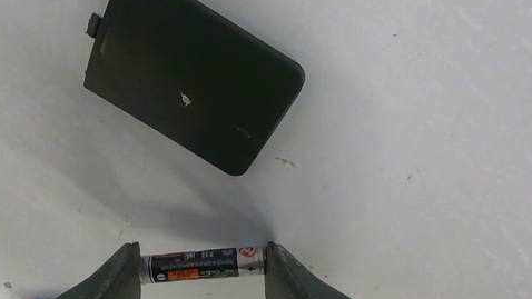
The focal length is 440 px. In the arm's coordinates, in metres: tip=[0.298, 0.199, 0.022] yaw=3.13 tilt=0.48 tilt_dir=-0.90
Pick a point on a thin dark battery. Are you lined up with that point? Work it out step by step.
Thin dark battery: at (202, 265)
Going straight down, the gripper lands at: (205, 255)
Offset right in the image ≈ 0.001 m
Offset up in the image ≈ -0.001 m
Image right, in the arm's axes = (cos(yaw), sin(yaw)) = (cos(3.13), sin(3.13)) = (-1.000, 0.012)
Image up, in the arm's axes = (-sin(yaw), cos(yaw)) = (-0.012, -1.000)
Move = offset right · image right + offset up · image up = 0.001 · (-1.000, 0.012) + (-0.001) · (-0.012, -1.000) = (-0.001, 0.001) m
Goal = tip + move = (0.298, 0.199) + (-0.001, 0.001) = (0.297, 0.200) m
Length of the move = √((-0.001)² + 0.001²) = 0.001 m
Lined up (within 0.02 m)? 0.001 < 0.02, so yes
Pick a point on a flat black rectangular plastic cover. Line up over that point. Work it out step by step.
Flat black rectangular plastic cover: at (193, 68)
Going straight down, the gripper lands at: (205, 255)
Offset right in the image ≈ -0.002 m
Offset up in the image ≈ 0.063 m
Image right, in the arm's axes = (cos(yaw), sin(yaw)) = (cos(3.13), sin(3.13)) = (-1.000, 0.012)
Image up, in the arm's axes = (-sin(yaw), cos(yaw)) = (-0.012, -1.000)
Move = offset right · image right + offset up · image up = -0.002 · (-1.000, 0.012) + 0.063 · (-0.012, -1.000) = (0.001, -0.063) m
Goal = tip + move = (0.298, 0.199) + (0.001, -0.063) = (0.299, 0.136) m
Length of the move = √(0.001² + (-0.063)²) = 0.063 m
Lined up before the move (within 0.02 m)? 0.063 ≥ 0.02, so no
